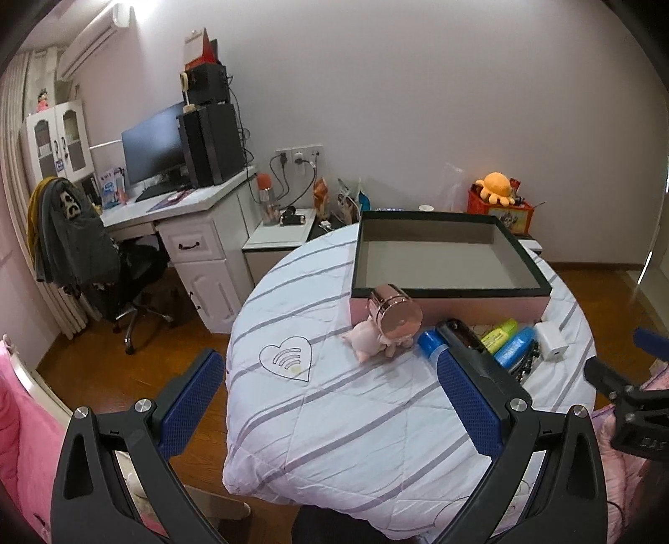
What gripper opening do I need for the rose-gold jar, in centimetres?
4.1
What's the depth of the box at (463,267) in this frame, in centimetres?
39.1
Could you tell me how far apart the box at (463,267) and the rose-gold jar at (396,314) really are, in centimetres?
23.1
